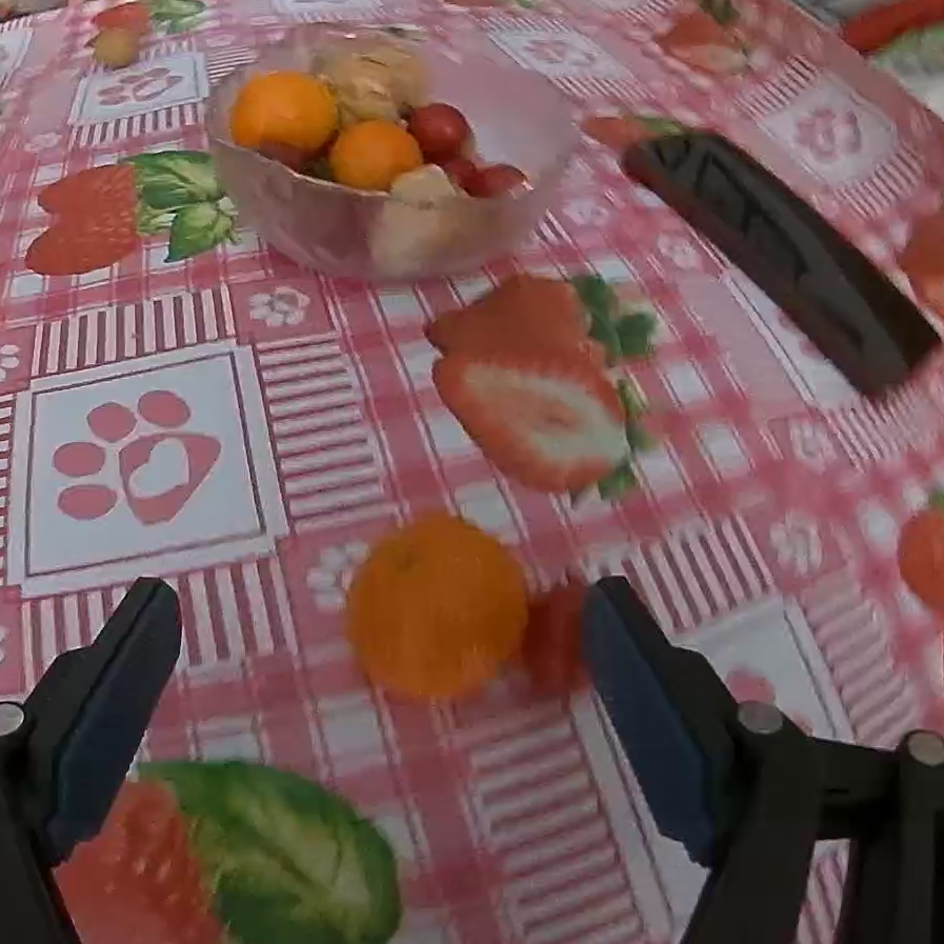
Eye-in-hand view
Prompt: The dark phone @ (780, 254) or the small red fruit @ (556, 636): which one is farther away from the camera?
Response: The dark phone is further away.

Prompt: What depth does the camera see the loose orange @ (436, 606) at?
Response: 11.7 cm or so.

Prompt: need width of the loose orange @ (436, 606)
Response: The loose orange @ (436, 606): about 3.8 cm.

